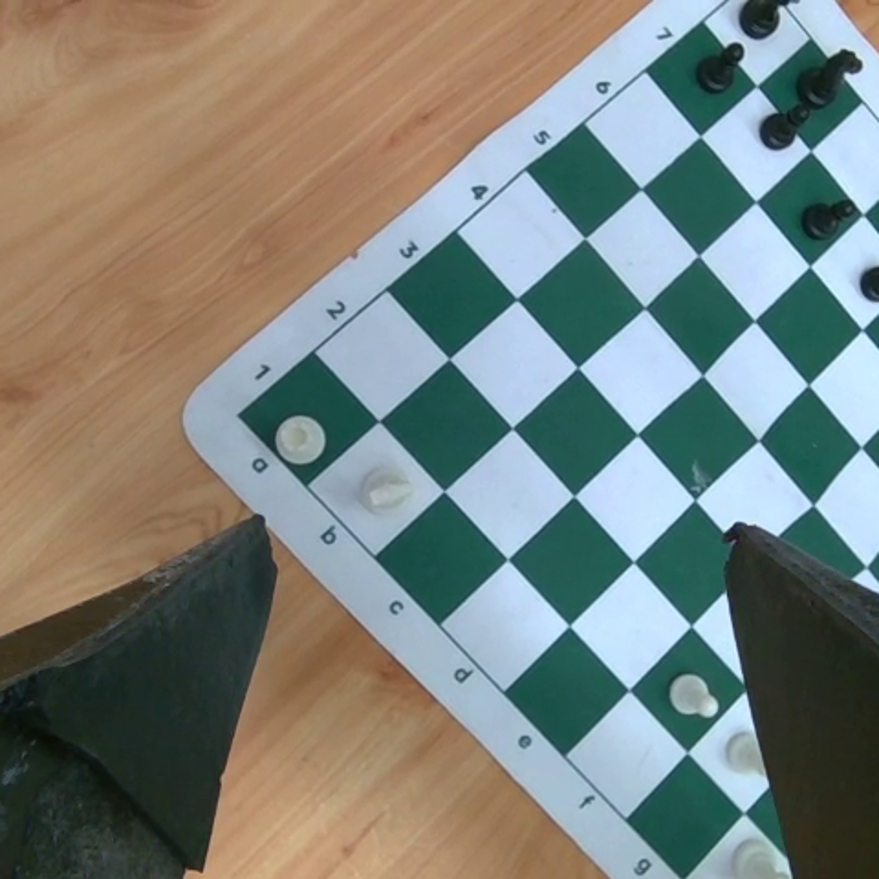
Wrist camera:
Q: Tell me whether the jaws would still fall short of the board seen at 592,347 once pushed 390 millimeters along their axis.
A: No
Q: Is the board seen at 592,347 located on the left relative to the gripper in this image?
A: No
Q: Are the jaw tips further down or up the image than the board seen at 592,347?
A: Down
